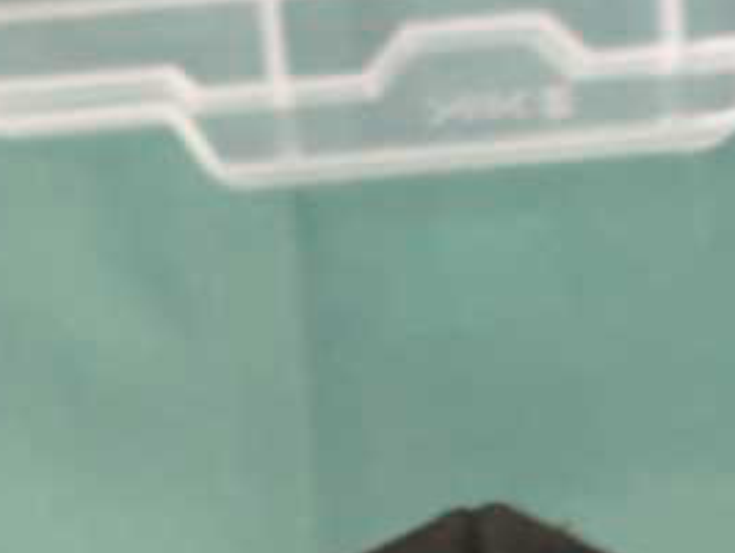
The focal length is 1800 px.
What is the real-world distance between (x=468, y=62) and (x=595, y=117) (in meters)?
0.023

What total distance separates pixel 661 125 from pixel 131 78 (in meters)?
0.087

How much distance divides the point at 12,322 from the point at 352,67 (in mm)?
72

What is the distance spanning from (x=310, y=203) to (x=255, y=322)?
2.2 centimetres

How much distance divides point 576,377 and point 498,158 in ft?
0.129

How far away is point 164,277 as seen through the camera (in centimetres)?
30.8

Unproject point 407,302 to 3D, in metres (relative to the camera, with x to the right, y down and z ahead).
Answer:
(0.007, 0.004, 0.306)

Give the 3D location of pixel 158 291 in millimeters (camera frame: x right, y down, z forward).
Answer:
(-35, 3, 308)

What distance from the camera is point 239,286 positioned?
307 mm

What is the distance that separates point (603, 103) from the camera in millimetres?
297

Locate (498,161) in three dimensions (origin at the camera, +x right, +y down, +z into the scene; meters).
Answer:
(0.022, -0.019, 0.299)

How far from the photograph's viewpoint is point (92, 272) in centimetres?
30.9

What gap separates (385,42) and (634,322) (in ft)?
0.204

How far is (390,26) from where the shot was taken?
29.8 cm

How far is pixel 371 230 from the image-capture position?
30.5 centimetres

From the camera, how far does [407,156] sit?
300mm

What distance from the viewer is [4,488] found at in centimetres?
31.1

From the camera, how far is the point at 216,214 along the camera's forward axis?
30.7 centimetres
